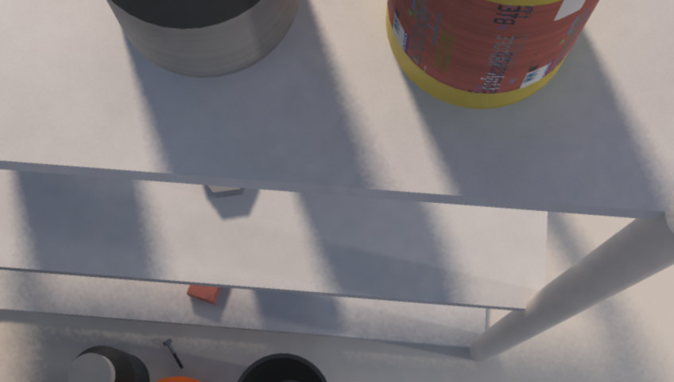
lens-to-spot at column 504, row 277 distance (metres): 0.55
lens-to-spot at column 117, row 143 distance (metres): 0.32
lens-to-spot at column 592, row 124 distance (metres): 0.32
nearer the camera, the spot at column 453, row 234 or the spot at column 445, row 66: spot at column 445, row 66
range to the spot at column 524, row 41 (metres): 0.26
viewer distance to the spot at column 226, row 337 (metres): 0.80
